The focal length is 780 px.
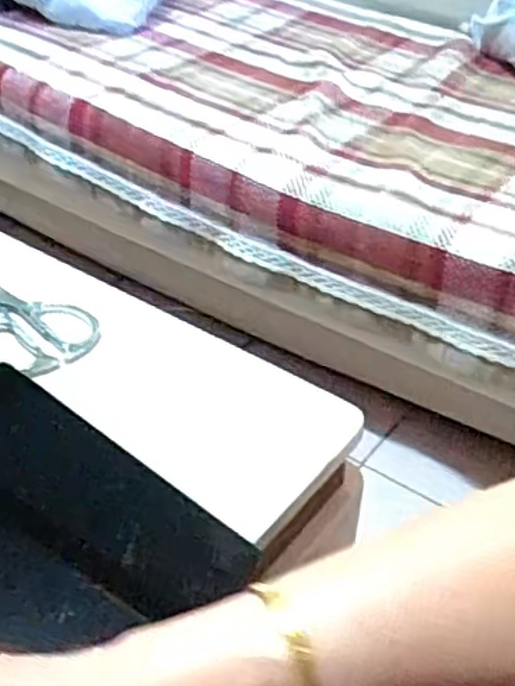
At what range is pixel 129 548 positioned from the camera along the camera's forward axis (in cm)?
44.9

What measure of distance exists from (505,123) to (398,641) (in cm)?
103.4

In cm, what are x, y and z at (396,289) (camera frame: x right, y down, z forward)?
(17.5, -6.6, 97.0)

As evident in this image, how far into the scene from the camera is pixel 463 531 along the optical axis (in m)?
0.34

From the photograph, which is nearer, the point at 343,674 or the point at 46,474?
the point at 343,674

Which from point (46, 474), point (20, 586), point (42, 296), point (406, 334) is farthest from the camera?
point (406, 334)

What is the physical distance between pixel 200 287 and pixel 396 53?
58.8cm

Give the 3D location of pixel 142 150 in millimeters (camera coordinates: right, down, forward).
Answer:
(-165, -279, 1161)

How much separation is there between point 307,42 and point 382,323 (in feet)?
2.33

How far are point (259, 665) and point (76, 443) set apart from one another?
0.794ft

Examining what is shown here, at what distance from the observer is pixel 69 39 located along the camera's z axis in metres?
1.43

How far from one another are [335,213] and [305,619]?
2.357ft

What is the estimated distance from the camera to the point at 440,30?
1.48 m

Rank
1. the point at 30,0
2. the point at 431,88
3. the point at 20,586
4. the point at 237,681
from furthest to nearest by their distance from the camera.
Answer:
the point at 30,0, the point at 431,88, the point at 20,586, the point at 237,681

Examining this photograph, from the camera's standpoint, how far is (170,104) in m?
1.20

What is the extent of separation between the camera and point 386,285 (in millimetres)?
976

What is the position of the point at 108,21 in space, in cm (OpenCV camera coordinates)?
(-26.4, -57.6, 144.8)

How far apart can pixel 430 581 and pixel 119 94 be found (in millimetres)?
1049

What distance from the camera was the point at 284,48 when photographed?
1.45 meters

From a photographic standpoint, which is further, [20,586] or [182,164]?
[182,164]

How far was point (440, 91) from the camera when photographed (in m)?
1.29

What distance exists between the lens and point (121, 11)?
149.1 centimetres

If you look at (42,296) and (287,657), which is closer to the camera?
(287,657)
